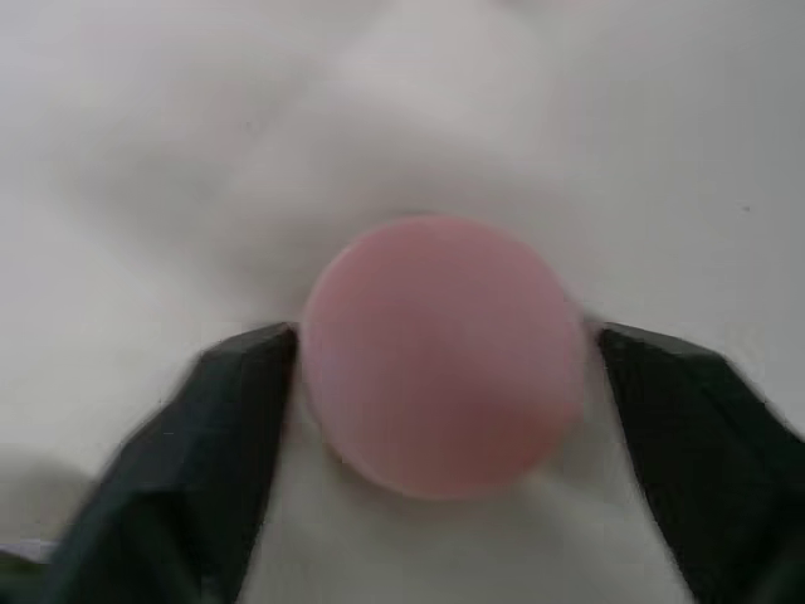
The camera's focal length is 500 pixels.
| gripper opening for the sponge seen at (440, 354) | 4.9 centimeters |
